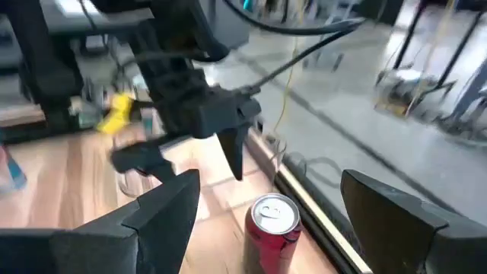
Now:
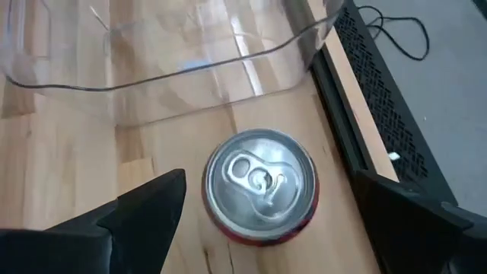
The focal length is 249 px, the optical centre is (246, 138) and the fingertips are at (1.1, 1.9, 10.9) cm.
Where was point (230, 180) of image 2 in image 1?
[261, 214]
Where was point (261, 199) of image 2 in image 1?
[276, 220]
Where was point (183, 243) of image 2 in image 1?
out of view
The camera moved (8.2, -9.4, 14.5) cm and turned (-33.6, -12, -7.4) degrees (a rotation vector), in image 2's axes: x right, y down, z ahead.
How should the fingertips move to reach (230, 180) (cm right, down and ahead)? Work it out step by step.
In image 1: (261, 214)
Lens distortion: small
With the camera's turn undone = (261, 214) rotated by (33.6, 12, 7.4) degrees = (316, 69)
Shift in y = 69 − 180 = -111 px
Pixels from centre = 69 − 138 = -69 px
Depth = (focal length × move down − pixels from centre × move ahead) ÷ shift = (249 × (-9.4) − (-69) × 14.5) ÷ (-111) = (-2340.6 − (-1000.5)) ÷ (-111) = -1340.1 ÷ (-111) = 12.1 cm
Right of the camera = (x − centre x) × depth ÷ focal length = (230 − 246) × 12.1 ÷ 249 = -0.8 cm
Down from the camera = (y − centre y) × depth ÷ focal length = (180 − 138) × 12.1 ÷ 249 = 2.0 cm
From the fingertips = (right, down, depth) − fingertips = (-0.8, 2.0, 12.1) − (1.1, 1.9, 10.9) = (-1.9, 0.1, 1.2) cm
Would closing now pinch that exact spot? maybe
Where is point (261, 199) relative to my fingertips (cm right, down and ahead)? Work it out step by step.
In image 1: (276, 220)
Lens distortion: small
With the camera's turn undone = (276, 220) rotated by (33.6, 12, 7.4) degrees = (330, 77)
Shift in y = 77 − 199 = -122 px
Pixels from centre = 77 − 138 = -61 px
Depth = (focal length × move down − pixels from centre × move ahead) ÷ shift = (249 × (-9.4) − (-61) × 14.5) ÷ (-122) = (-2340.6 − (-884.5)) ÷ (-122) = -1456.1 ÷ (-122) = 11.9 cm
Right of the camera = (x − centre x) × depth ÷ focal length = (261 − 246) × 11.9 ÷ 249 = 0.7 cm
Down from the camera = (y − centre y) × depth ÷ focal length = (199 − 138) × 11.9 ÷ 249 = 2.9 cm
From the fingertips = (right, down, depth) − fingertips = (0.7, 2.9, 11.9) − (1.1, 1.9, 10.9) = (-0.4, 1.0, 1.0) cm
Would closing now pinch that exact spot? maybe
